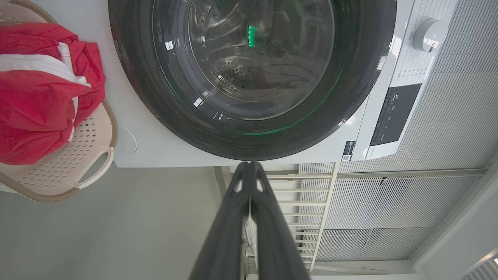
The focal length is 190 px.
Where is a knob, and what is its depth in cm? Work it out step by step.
Pixel: (429, 36)
Edges: (426, 51), (434, 19)
Apparent size = √((434 − 426)² + (51 − 19)²) = 33 px
Real size ≈ 5.5 cm
Distance = focal length × real size / apparent size = 190 × 5.5 / 33 = 31.7 cm
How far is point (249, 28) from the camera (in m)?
0.375
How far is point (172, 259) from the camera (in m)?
0.910
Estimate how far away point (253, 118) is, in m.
0.428
